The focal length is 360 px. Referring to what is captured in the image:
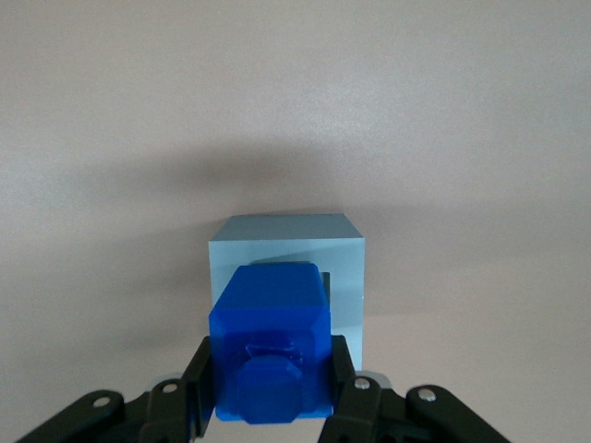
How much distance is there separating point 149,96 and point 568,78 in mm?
319

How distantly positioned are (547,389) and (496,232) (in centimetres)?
15.8

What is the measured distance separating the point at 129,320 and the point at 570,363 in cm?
38.7

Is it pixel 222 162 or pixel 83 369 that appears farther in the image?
pixel 83 369

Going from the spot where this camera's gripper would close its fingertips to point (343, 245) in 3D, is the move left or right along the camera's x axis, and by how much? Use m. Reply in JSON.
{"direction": "right", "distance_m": 0.035}

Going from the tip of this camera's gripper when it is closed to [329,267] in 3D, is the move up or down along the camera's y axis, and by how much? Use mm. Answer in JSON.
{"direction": "up", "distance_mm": 26}

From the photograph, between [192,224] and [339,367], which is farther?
[192,224]

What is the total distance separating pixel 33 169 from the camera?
0.273 metres

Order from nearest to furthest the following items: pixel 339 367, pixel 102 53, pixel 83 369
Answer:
pixel 339 367 < pixel 102 53 < pixel 83 369

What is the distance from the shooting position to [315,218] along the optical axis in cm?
27.1

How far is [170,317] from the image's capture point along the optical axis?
0.298m

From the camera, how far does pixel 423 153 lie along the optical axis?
27.8 cm

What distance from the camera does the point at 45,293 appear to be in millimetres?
292

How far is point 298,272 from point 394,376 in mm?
187

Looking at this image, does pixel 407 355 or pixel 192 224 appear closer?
pixel 192 224

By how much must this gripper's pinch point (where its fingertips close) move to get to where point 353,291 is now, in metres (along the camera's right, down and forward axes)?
(0.042, -0.011, 0.062)

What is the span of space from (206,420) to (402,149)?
0.228 meters

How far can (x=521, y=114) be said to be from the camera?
27.4 centimetres

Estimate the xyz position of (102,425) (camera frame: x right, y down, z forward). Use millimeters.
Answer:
(-54, 56, 96)

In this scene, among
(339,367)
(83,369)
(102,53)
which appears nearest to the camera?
(339,367)

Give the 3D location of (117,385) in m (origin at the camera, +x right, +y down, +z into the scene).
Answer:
(-0.159, 0.143, 0.308)

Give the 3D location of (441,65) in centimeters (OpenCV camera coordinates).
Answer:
(10.7, -11.9, 26.6)

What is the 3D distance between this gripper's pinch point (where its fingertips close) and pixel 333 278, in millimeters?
71

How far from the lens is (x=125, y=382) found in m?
0.308

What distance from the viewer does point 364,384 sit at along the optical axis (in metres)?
0.104

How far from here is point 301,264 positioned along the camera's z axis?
20.2 cm

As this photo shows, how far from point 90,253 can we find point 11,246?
63mm
